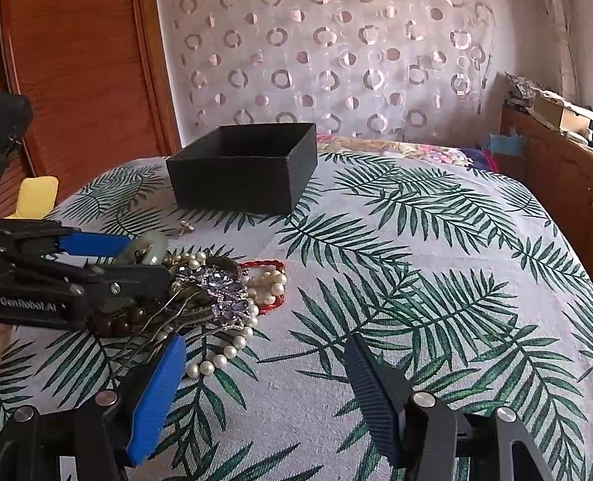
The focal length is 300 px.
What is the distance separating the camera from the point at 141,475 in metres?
0.096

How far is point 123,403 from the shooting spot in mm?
62

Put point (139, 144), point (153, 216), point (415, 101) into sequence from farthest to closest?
point (415, 101), point (139, 144), point (153, 216)

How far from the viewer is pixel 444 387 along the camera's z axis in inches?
5.19

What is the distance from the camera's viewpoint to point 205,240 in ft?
0.833

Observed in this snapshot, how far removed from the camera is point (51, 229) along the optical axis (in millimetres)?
161

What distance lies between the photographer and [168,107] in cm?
207.2

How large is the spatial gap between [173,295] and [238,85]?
221.3cm

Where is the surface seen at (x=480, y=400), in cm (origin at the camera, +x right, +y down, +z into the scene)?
(10.0, 8.1, 12.2)

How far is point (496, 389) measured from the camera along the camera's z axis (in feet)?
0.409

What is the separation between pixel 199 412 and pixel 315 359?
68 mm

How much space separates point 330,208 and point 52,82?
1.049 meters

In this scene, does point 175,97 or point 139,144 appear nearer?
point 139,144

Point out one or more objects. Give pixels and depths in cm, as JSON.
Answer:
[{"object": "desk", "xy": [413, 325], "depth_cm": 16.8}]

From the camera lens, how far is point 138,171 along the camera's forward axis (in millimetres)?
436

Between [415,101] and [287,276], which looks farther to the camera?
[415,101]

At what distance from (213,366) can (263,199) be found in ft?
0.545

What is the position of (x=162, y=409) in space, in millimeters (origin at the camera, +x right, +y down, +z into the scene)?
(-38, 49, 71)
